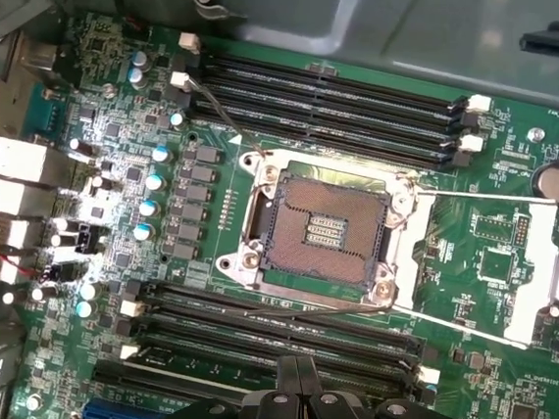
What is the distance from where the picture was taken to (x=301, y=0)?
175 millimetres

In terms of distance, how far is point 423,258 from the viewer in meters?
0.206

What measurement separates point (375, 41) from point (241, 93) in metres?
0.072

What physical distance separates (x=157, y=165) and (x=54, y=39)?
8.7cm

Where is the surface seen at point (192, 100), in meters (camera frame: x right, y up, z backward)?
(-0.043, 0.054, -0.192)

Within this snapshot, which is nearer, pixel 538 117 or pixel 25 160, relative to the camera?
pixel 25 160

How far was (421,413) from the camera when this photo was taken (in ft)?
0.316

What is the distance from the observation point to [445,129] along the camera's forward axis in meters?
0.204

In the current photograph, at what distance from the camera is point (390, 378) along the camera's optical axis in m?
0.197

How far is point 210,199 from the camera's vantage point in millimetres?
206

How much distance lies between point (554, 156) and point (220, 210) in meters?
0.181

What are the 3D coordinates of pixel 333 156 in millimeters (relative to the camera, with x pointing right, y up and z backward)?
(29, 28, -209)

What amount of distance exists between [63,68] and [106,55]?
27 mm

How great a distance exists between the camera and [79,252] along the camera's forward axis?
0.192 meters

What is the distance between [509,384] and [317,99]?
18.0 centimetres

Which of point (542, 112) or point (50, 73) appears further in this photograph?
point (542, 112)

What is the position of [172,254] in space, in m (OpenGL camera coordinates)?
(-0.057, -0.024, -0.203)

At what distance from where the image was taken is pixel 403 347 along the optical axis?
19.5 centimetres

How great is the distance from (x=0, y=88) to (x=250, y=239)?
0.138m

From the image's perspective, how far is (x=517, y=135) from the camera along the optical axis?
0.693 feet
